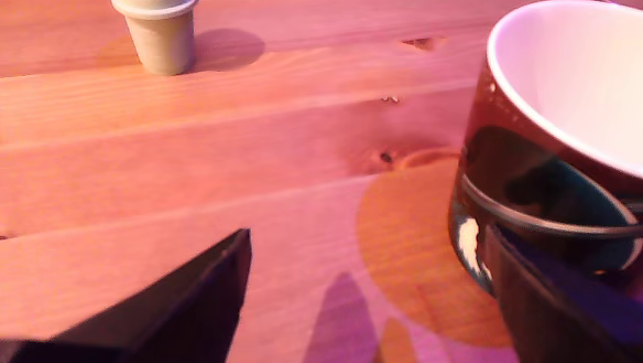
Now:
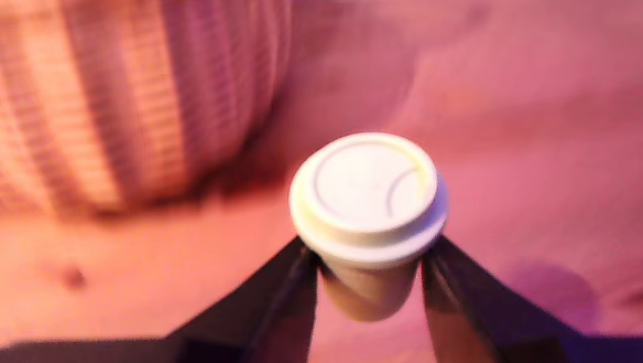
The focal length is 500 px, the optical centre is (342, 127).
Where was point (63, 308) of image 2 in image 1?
out of view
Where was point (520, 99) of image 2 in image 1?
out of view
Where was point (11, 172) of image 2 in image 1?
out of view
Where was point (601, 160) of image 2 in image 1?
out of view
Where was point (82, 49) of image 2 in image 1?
out of view
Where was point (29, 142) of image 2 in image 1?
out of view
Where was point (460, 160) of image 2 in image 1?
out of view
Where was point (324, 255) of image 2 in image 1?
moved
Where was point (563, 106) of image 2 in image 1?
out of view
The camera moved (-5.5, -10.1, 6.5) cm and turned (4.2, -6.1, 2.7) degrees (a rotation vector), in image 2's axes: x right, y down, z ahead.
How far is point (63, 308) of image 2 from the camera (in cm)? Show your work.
Same point in image 1: out of view, so can't triangulate
Estimated depth ≈ 21.0 cm
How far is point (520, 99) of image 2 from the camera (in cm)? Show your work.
Same point in image 1: out of view, so can't triangulate
Estimated depth ≈ 31.2 cm
